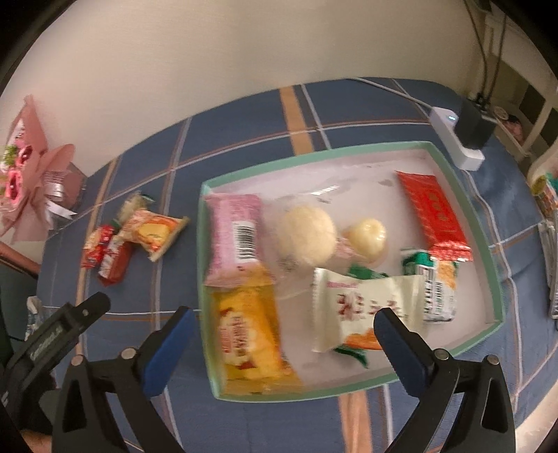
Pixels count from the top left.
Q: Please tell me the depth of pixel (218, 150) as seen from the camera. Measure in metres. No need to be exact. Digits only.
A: 0.29
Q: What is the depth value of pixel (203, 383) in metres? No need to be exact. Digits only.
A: 0.18
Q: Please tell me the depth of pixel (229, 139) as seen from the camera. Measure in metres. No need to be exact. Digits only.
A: 0.30
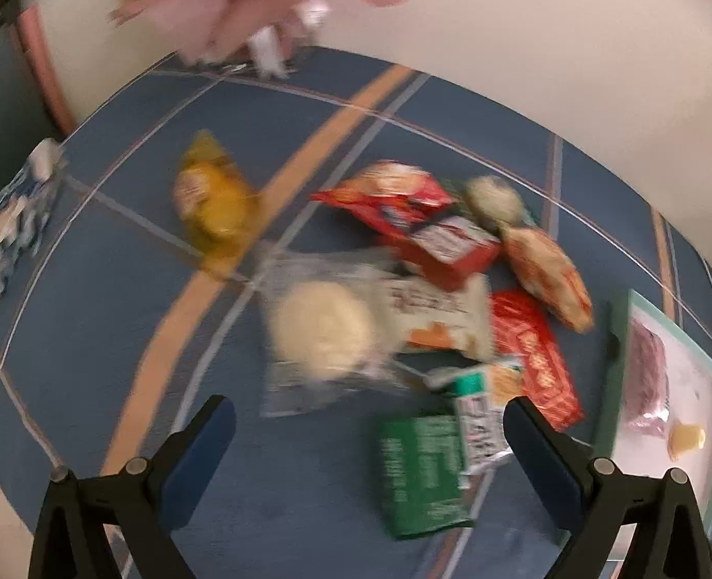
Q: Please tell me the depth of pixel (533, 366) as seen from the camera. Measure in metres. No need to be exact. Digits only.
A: 0.19
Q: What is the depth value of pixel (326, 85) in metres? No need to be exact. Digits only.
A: 0.32
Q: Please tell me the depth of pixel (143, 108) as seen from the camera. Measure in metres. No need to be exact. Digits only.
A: 0.30
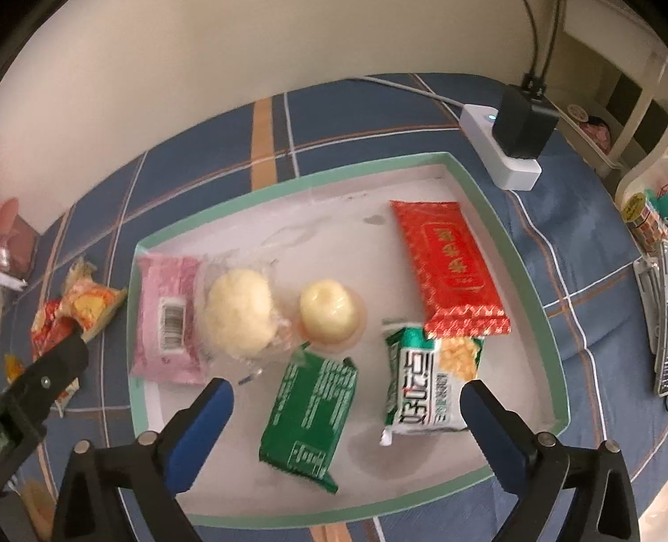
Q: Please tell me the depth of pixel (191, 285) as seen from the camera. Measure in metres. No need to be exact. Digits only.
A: 0.18
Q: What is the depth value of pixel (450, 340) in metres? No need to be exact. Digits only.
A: 0.14
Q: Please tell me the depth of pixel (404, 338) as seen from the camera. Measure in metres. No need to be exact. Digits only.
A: 0.14
